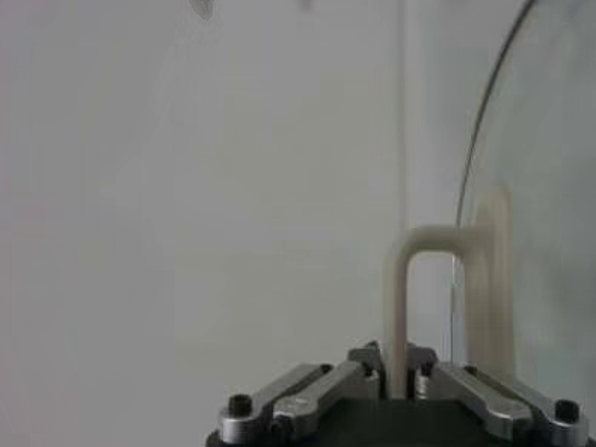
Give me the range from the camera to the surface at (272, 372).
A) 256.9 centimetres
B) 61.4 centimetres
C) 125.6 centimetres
B) 61.4 centimetres
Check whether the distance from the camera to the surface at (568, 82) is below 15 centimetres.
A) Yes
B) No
B) No
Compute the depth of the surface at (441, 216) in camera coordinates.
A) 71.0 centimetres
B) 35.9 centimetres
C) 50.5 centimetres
C) 50.5 centimetres
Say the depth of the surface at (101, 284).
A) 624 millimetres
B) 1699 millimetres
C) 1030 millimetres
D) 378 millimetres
A) 624 millimetres
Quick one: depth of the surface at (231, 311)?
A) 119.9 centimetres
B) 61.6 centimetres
B) 61.6 centimetres
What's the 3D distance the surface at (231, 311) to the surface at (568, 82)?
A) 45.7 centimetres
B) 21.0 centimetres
A) 45.7 centimetres
